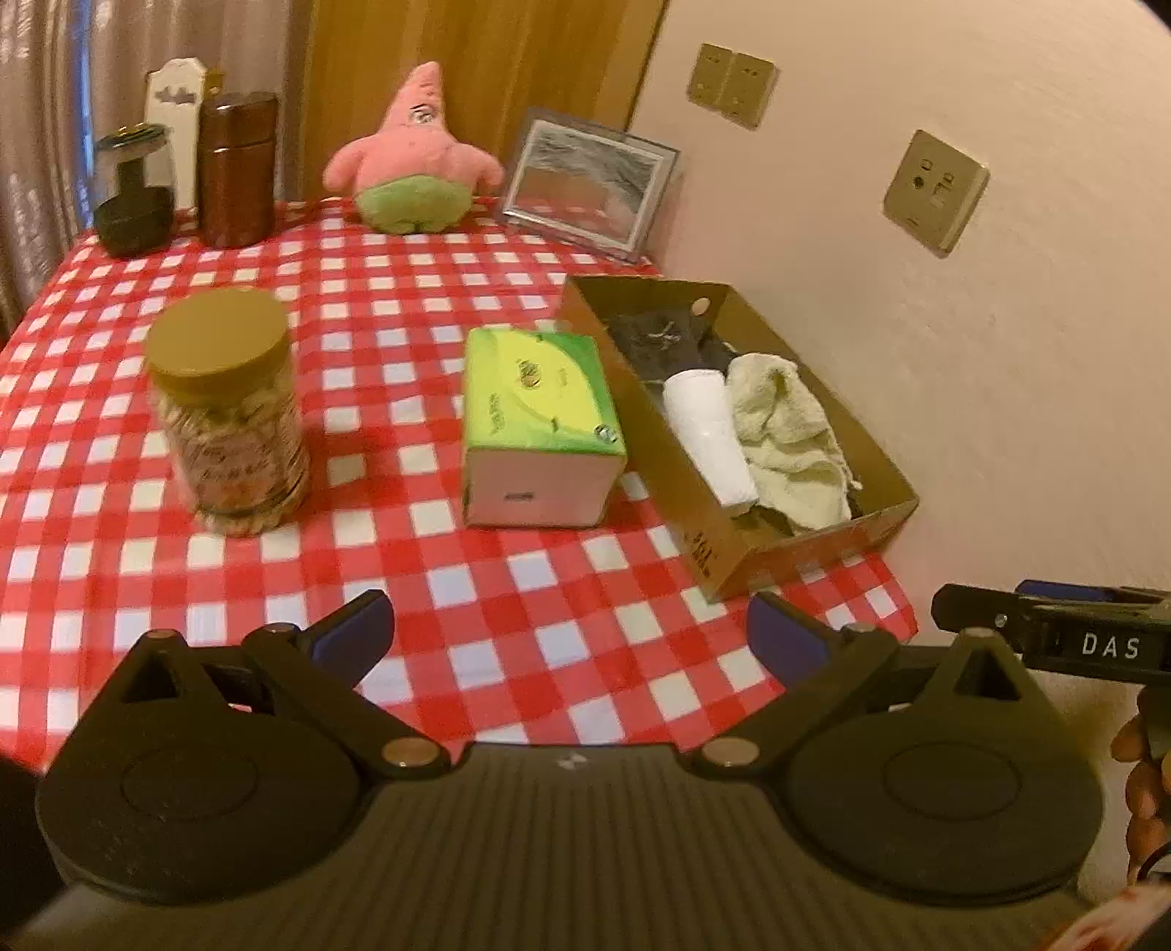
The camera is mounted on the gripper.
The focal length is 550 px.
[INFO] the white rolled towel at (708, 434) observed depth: 41.4 centimeters.
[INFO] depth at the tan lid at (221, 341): 25.3 centimeters.
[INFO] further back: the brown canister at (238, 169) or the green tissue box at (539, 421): The brown canister.
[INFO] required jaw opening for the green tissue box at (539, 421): 10.1 centimeters.
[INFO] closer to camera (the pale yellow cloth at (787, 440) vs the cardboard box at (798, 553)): The cardboard box.
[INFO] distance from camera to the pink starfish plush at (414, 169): 58.5 centimeters.
